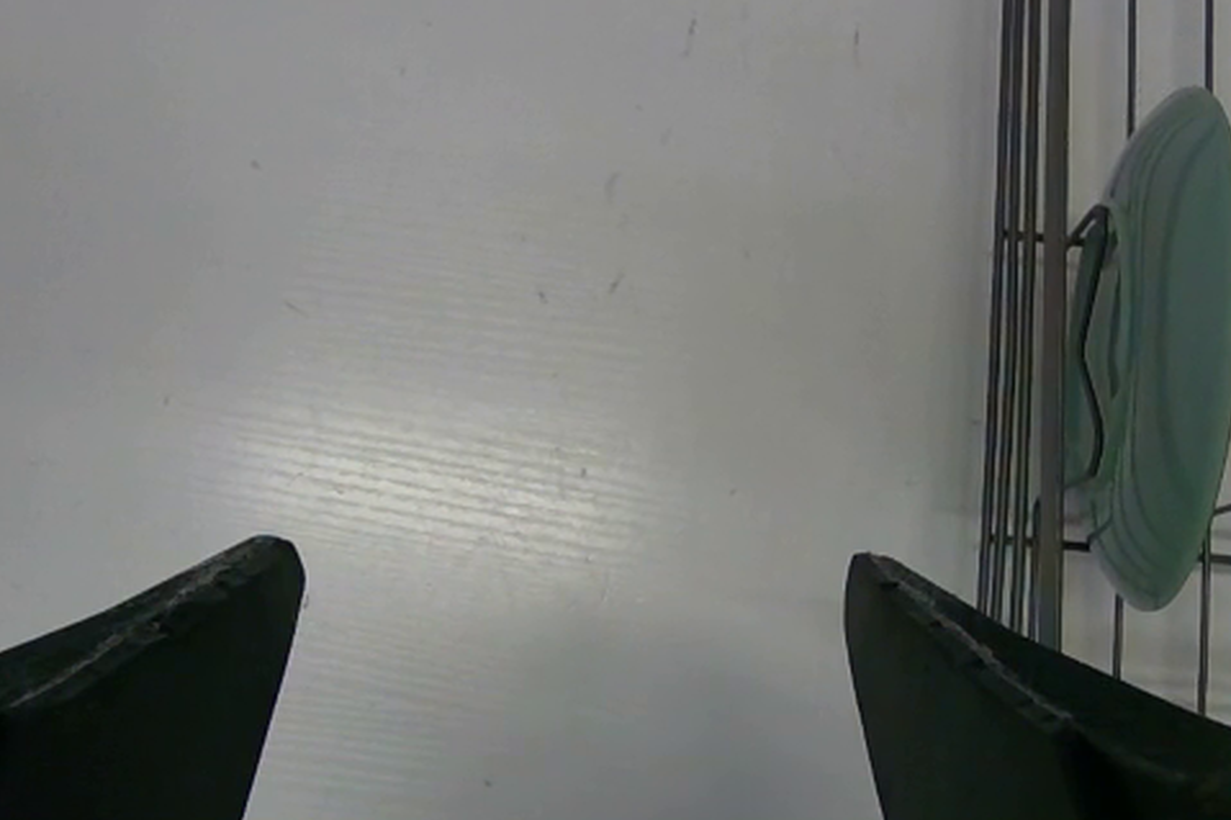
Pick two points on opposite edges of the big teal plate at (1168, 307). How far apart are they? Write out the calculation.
Real size ≈ 13.8 cm
Opposite edges: (1131, 604), (1178, 92)
Size in the image = √((1178 - 1131)² + (604 - 92)²) = 514 px
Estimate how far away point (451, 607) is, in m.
0.35
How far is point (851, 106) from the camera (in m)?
0.38
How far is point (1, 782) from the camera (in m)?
0.08
